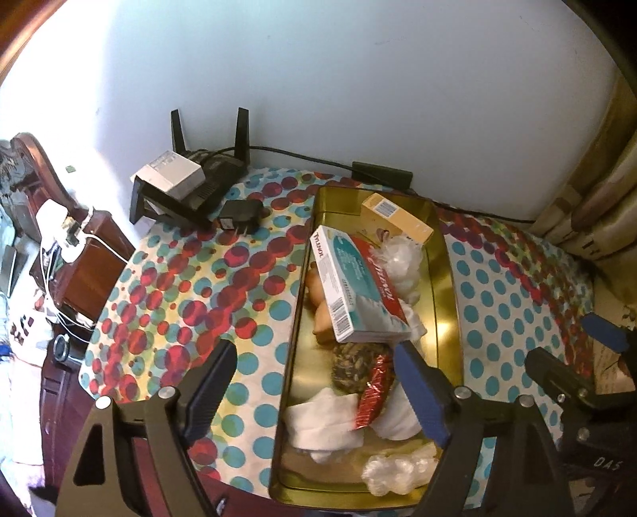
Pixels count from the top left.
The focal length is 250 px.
### Point x=454, y=303: more than 10 cm from the lens or not?
Yes.

### How far into the scene is point x=142, y=275, counting from the camera?
Roughly 25.0 cm.

### Point x=286, y=288 is how far from point x=290, y=181?
Roughly 17.8 cm.

